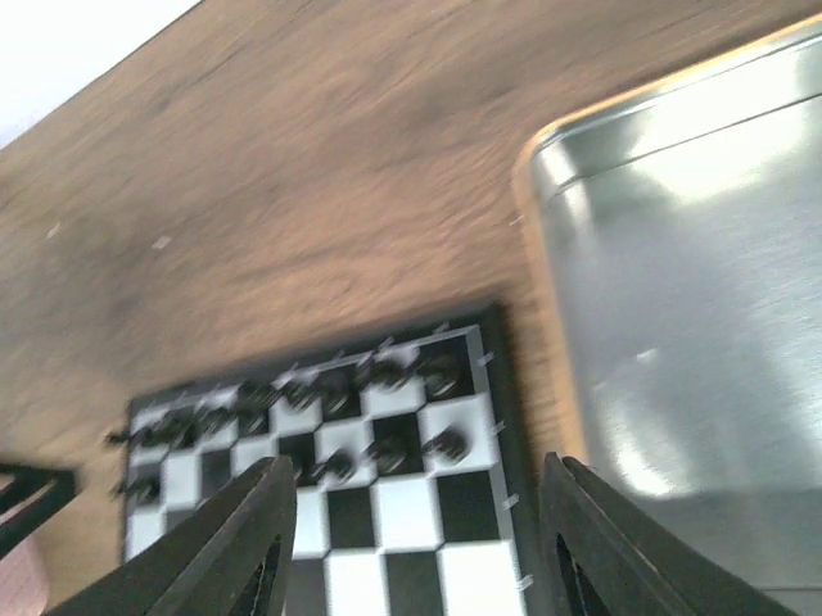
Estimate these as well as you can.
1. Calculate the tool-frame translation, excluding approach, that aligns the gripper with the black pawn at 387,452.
Left: 14 millimetres and down: 96 millimetres
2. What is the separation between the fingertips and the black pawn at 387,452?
154 millimetres
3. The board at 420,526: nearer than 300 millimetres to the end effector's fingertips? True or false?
True
